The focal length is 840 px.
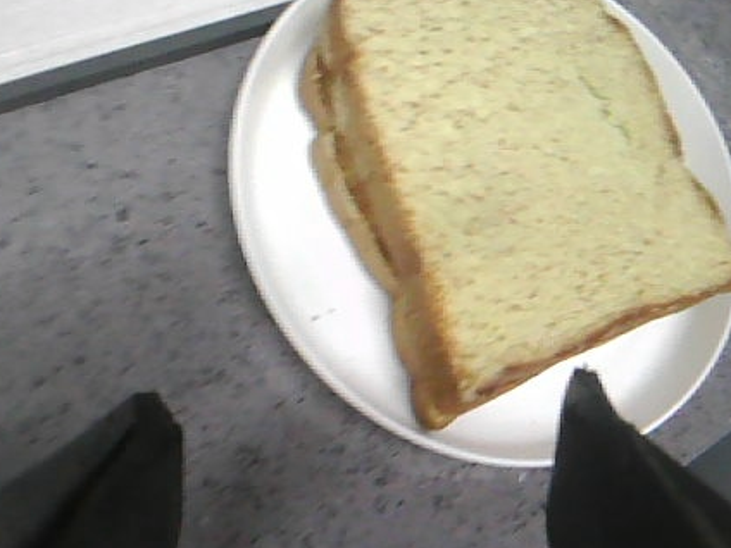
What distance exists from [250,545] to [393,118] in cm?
12.9

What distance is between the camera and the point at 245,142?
0.26 m

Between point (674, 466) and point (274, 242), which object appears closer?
point (674, 466)

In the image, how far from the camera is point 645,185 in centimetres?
26.9

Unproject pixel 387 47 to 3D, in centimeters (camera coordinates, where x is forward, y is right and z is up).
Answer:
(25.6, 0.7, 6.9)

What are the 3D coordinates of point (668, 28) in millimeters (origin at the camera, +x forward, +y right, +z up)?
(352, 127, 103)

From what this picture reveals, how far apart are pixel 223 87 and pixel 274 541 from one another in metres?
0.14

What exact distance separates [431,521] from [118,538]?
0.554 ft

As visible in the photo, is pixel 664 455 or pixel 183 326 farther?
pixel 183 326

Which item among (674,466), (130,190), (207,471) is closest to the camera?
(674,466)

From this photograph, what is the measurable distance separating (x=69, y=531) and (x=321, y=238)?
18.8 centimetres

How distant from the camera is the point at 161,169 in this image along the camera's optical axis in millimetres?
266

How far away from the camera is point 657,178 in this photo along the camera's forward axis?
27.1 centimetres

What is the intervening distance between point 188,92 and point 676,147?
16.1 cm

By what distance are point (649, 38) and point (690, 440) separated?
149 mm

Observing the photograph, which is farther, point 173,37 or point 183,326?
point 173,37

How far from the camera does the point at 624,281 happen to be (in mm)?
254

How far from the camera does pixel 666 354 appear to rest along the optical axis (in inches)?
11.25

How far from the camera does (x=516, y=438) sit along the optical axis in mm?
262

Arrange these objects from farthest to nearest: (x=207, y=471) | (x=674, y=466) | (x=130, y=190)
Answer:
(x=130, y=190) > (x=207, y=471) > (x=674, y=466)

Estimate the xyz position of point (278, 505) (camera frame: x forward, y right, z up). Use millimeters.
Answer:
(243, -25, -66)

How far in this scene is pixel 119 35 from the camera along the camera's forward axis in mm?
270

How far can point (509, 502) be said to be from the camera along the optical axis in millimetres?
263
